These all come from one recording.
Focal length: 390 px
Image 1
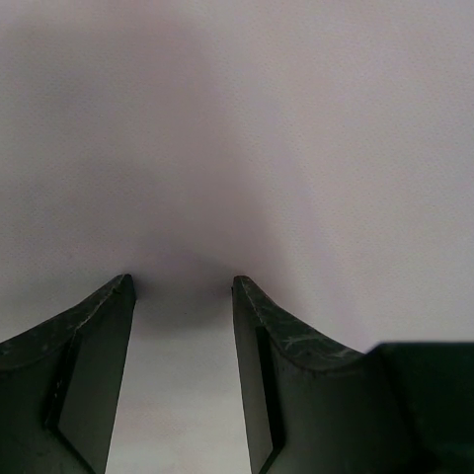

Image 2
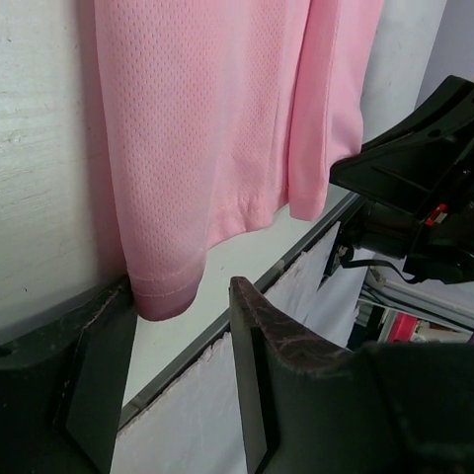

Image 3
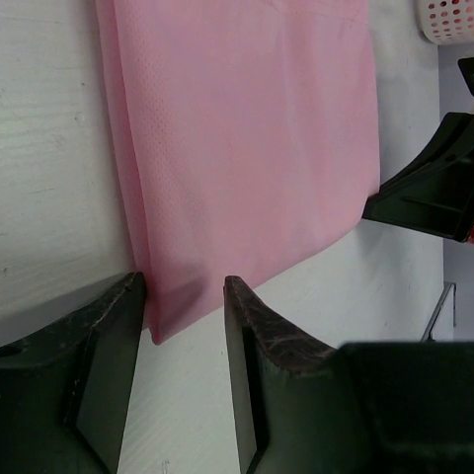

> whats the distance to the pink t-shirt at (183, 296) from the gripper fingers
0.9 cm
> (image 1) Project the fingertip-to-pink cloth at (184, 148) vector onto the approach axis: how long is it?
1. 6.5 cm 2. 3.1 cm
2. 3.1 cm
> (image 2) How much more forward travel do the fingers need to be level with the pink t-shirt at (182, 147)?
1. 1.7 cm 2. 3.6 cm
1. 1.7 cm
